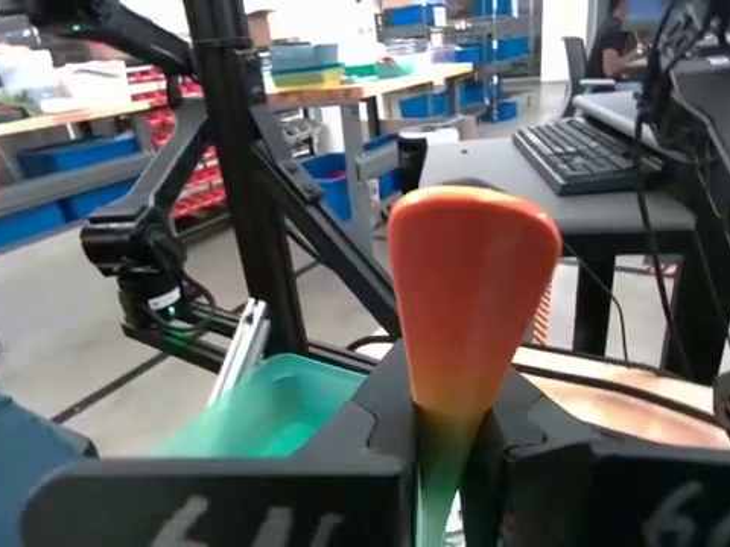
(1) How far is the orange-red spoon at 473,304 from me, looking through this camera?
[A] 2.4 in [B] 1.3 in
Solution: [A]
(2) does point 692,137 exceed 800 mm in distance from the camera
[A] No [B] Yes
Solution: [A]
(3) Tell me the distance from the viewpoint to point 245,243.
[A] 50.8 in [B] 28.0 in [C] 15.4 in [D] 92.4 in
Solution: [C]
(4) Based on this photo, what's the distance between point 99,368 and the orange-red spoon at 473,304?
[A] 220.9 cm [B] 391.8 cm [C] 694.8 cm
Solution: [A]
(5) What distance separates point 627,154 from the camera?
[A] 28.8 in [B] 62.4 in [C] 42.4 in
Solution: [A]
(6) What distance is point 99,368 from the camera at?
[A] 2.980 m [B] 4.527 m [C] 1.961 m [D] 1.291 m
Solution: [C]
